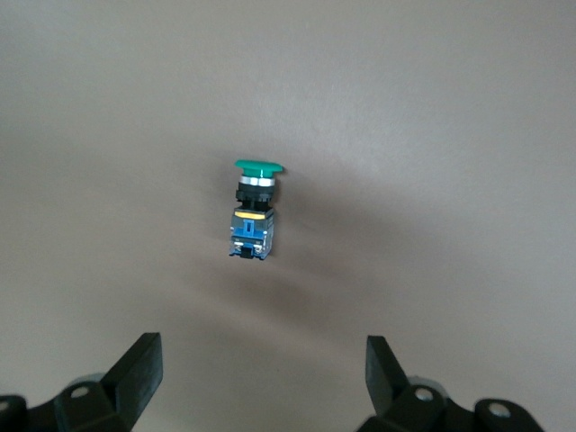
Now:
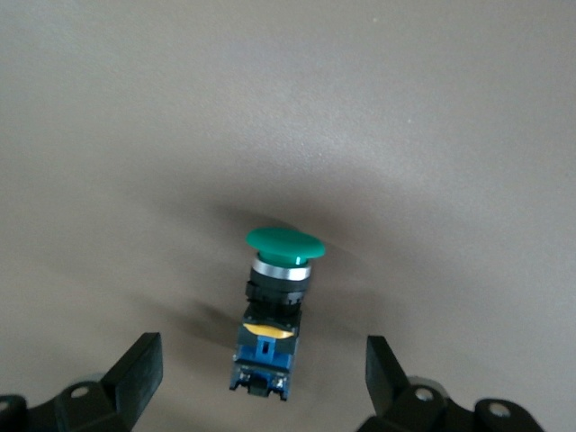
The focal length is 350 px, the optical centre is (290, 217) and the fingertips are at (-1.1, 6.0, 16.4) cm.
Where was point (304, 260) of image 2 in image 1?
[270, 174]
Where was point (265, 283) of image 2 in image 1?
[246, 189]
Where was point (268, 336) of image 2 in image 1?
[249, 218]
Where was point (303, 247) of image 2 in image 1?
[268, 165]
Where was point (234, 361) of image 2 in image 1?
[230, 238]
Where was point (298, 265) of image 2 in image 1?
[265, 177]
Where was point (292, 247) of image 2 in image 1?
[261, 165]
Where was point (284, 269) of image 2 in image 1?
[257, 179]
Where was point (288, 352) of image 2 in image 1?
[262, 229]
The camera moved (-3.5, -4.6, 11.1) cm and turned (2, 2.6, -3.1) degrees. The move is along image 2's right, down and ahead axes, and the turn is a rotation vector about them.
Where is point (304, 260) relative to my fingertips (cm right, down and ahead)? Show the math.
Same point in image 1: (270, 174)
Lens distortion: small
Without the rotation = (270, 174) rotated by (-2, -2.6, 3.1) degrees = (256, 185)
Shift in y = 185 − 260 = -75 px
Pixels from centre = 185 − 217 = -32 px
Depth = (focal length × move down − pixels from centre × move ahead) / shift = (350 × (-4.6) − (-32) × 11.1) / (-75) = (-1610 − (-355.2)) / (-75) = -1254.8 / (-75) = 16.7 cm
Right of the camera = (x − centre x) × depth / focal length = (304 − 290) × 16.7 / 350 = 0.7 cm
Down from the camera = (y − centre y) × depth / focal length = (260 − 217) × 16.7 / 350 = 2.1 cm
Offset = (right, down, depth) − fingertips = (0.7, 2.1, 16.7) − (-1.1, 6.0, 16.4) = (1.8, -3.9, 0.3) cm
Between the fingers? no
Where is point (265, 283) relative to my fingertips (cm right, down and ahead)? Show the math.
Same point in image 1: (246, 189)
Lens distortion: small
Without the rotation = (246, 189) rotated by (-2, -2.6, 3.1) degrees = (231, 198)
Shift in y = 198 − 283 = -85 px
Pixels from centre = 198 − 217 = -19 px
Depth = (focal length × move down − pixels from centre × move ahead) / shift = (350 × (-4.6) − (-19) × 11.1) / (-85) = (-1610 − (-210.9)) / (-85) = -1399.1 / (-85) = 16.5 cm
Right of the camera = (x − centre x) × depth / focal length = (265 − 290) × 16.5 / 350 = -1.2 cm
Down from the camera = (y − centre y) × depth / focal length = (283 − 217) × 16.5 / 350 = 3.1 cm
Offset = (right, down, depth) − fingertips = (-1.2, 3.1, 16.5) − (-1.1, 6.0, 16.4) = (-0.1, -2.9, 0.1) cm
Between the fingers? no
